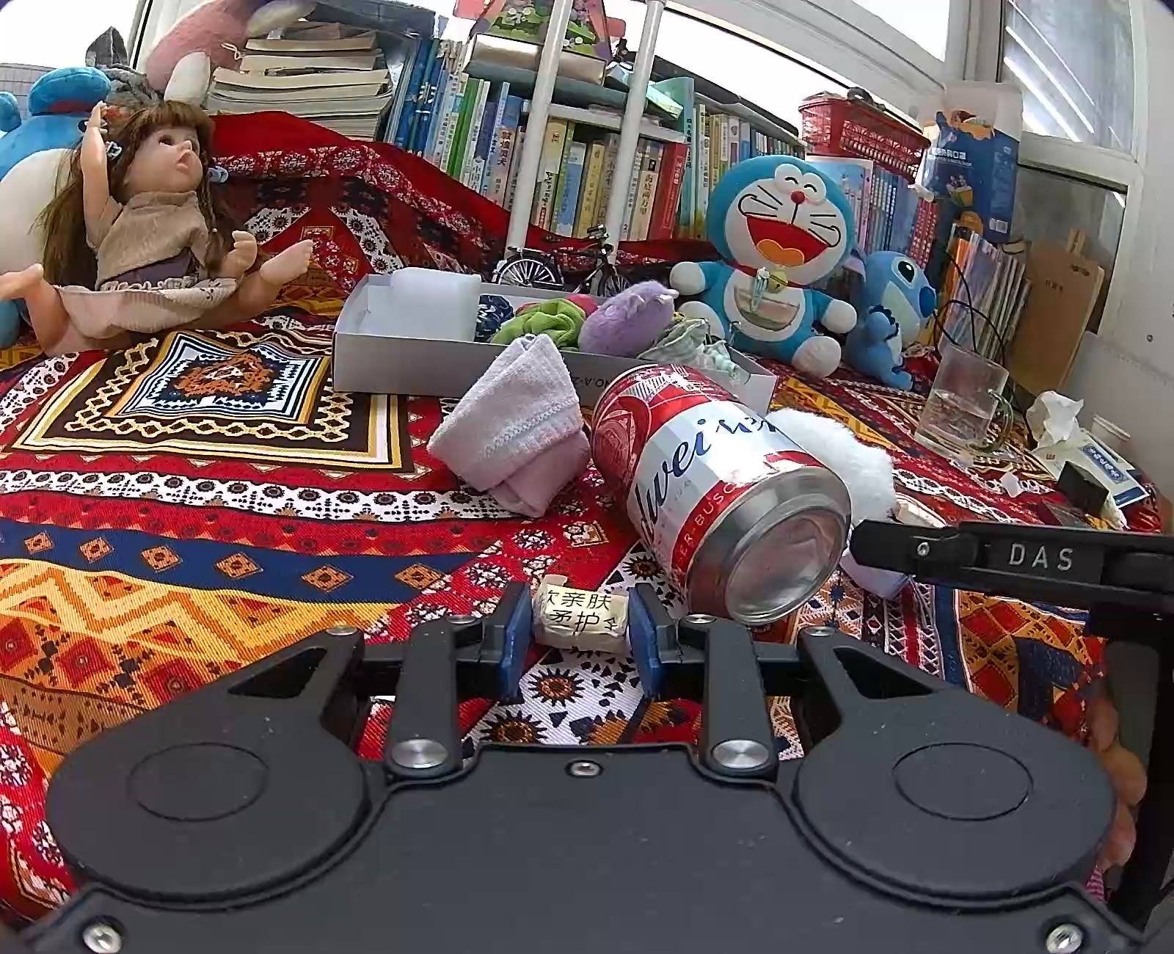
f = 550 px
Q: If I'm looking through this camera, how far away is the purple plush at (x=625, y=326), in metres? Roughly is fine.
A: 0.33 metres
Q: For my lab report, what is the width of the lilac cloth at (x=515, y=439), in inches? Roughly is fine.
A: 2 inches
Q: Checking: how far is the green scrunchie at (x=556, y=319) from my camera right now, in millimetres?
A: 346 millimetres
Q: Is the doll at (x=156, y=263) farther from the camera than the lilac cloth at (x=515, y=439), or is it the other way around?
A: The doll
